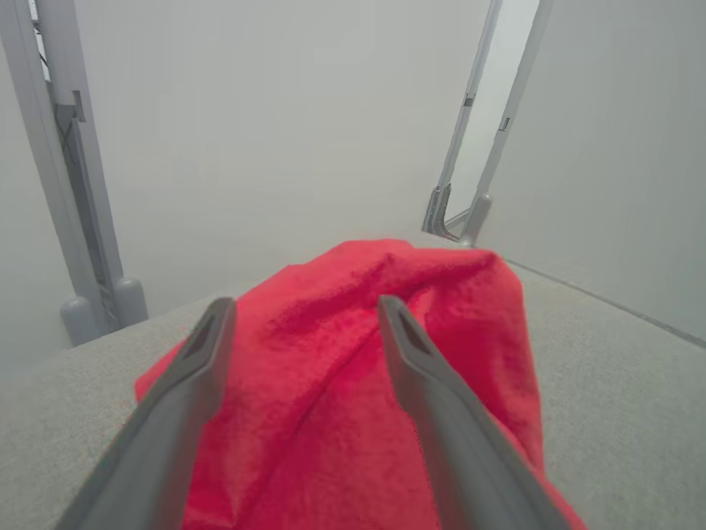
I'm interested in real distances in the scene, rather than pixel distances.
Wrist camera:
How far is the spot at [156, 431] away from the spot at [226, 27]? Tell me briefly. I'd say 21.3 in.
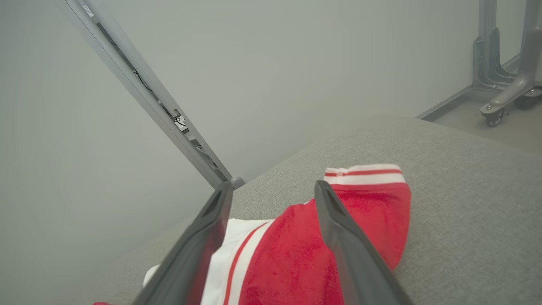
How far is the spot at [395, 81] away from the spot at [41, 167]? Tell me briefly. I'd say 39.5 in.
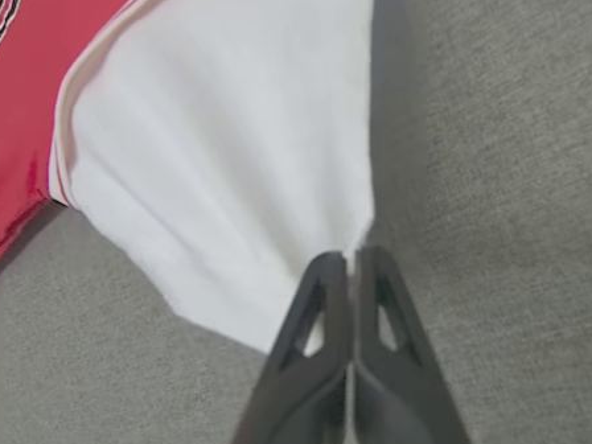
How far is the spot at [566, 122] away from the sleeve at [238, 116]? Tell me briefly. I'd say 3.2 in.
